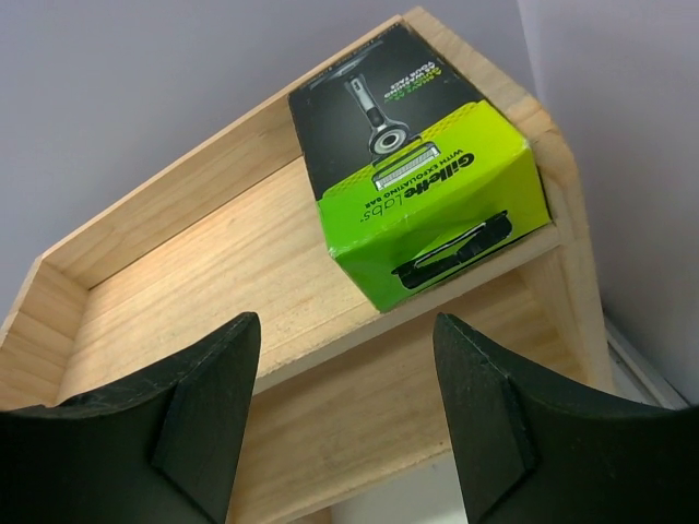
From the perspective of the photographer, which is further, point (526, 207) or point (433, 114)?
point (433, 114)

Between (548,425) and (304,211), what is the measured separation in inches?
10.69

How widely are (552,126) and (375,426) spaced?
0.335m

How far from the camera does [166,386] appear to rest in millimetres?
81

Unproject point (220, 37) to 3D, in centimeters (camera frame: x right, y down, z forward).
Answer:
(-10.6, -18.6, 35.7)

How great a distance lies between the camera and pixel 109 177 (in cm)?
40.5

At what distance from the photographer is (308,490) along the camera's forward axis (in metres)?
0.420

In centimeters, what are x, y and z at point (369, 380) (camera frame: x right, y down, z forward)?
(2.4, 12.9, 46.3)

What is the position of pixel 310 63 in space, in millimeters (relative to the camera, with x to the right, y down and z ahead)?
(-33, -176, 383)

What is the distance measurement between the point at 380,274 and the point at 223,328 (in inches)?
3.87

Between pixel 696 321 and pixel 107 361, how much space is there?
0.508 metres

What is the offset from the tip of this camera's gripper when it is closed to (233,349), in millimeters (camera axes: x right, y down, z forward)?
(-28, 6, -32)

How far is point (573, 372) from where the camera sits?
0.369 metres

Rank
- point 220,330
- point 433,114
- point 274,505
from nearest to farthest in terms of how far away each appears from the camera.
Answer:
point 220,330, point 433,114, point 274,505

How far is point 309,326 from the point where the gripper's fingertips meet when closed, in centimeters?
10.5

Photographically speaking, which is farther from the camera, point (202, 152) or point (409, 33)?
point (202, 152)

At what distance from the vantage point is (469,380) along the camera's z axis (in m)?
0.103

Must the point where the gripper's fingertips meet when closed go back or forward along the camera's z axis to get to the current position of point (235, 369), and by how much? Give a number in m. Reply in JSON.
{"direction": "back", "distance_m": 0.031}

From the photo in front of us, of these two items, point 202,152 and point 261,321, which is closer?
point 261,321

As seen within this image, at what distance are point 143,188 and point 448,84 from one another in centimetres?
26.0

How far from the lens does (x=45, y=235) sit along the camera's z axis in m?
0.424

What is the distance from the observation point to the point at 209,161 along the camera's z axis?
353mm

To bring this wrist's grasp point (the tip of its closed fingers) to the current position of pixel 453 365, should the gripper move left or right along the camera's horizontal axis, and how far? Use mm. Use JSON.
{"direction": "right", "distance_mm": 32}

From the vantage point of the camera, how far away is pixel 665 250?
0.372m

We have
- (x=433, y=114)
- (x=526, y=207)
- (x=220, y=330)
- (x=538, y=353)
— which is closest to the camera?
(x=220, y=330)

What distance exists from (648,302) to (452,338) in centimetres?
45.5

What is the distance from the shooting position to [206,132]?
0.402 m
